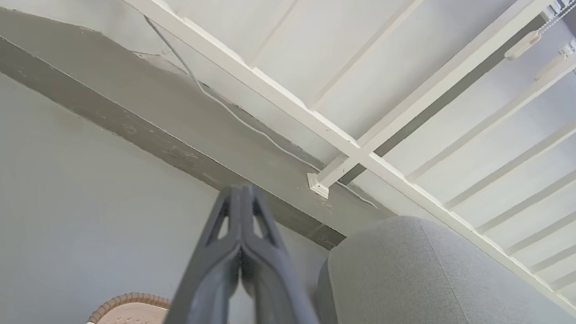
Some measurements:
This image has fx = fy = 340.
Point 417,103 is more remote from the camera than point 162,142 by 0.17 m.
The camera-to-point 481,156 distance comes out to 1.05 m.
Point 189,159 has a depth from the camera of 0.73 m.
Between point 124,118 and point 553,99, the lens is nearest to point 124,118.
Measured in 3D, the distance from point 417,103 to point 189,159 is 0.55 m.
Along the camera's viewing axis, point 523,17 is 0.77 m out.
